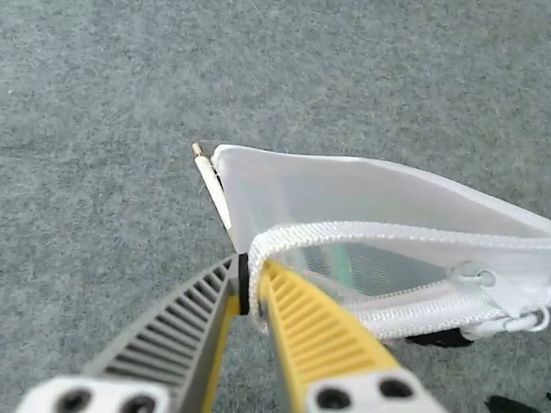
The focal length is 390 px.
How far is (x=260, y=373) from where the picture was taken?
0.261 meters

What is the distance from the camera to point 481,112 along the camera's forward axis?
1.233 ft

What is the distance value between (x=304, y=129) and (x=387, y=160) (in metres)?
0.076

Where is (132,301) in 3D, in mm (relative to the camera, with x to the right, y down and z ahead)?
(-87, 64, 255)

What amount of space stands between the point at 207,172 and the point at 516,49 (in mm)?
367

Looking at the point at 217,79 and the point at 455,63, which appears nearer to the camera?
the point at 217,79

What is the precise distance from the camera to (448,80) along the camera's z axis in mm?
381

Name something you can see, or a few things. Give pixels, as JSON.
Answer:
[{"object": "zip slider", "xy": [473, 277]}]

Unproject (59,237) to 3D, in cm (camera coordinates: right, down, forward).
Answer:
(-13.5, 2.3, 25.8)

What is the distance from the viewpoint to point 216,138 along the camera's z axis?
30.7cm

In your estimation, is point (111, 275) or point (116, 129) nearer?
point (111, 275)

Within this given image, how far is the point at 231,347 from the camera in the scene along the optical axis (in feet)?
0.860

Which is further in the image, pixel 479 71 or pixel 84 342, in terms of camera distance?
pixel 479 71

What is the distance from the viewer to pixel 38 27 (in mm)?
306

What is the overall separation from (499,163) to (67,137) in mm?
363

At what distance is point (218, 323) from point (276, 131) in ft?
0.779

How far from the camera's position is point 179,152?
29.6 cm

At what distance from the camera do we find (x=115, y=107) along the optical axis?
0.974 feet
